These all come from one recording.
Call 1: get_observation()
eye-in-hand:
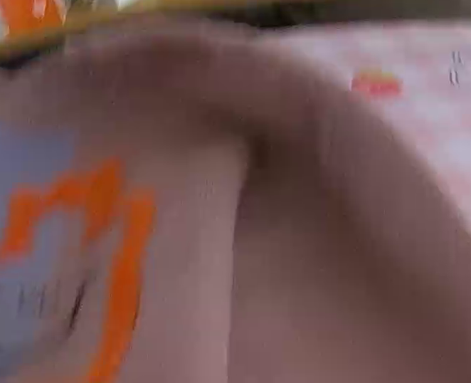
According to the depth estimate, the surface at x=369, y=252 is 201 mm from the camera.
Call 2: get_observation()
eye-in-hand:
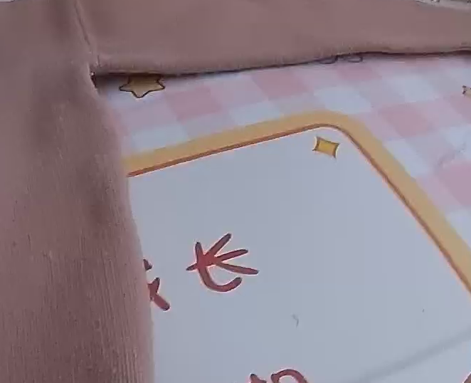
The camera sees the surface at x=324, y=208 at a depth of 230 mm.
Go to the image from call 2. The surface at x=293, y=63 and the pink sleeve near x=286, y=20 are 48 mm apart.
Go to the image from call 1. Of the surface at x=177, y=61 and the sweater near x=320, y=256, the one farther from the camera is the surface at x=177, y=61.
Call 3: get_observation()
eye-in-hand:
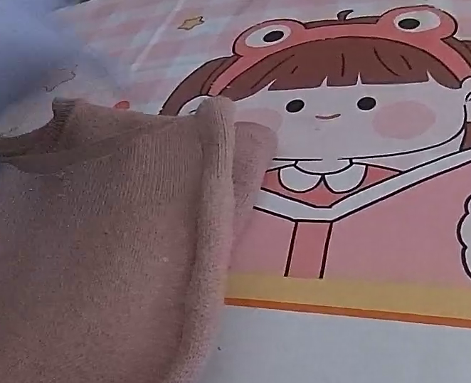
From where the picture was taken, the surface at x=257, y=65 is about 309 mm away.
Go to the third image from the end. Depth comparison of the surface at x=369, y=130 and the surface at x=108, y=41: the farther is the surface at x=108, y=41.
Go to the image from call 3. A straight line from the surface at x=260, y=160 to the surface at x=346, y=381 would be 106 mm long.
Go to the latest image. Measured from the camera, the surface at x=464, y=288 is 169 mm away.
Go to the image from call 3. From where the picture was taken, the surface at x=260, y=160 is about 232 mm away.
